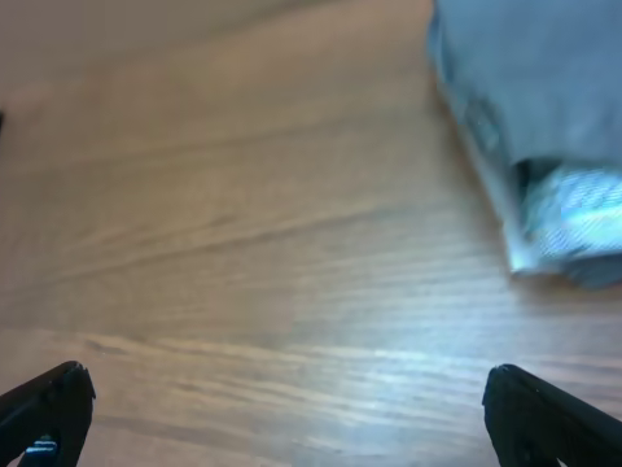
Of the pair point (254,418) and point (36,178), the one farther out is point (36,178).
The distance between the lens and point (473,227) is 33.3 cm.
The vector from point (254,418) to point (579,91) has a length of 31.1 cm.
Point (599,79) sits 22.5 cm from the camera.
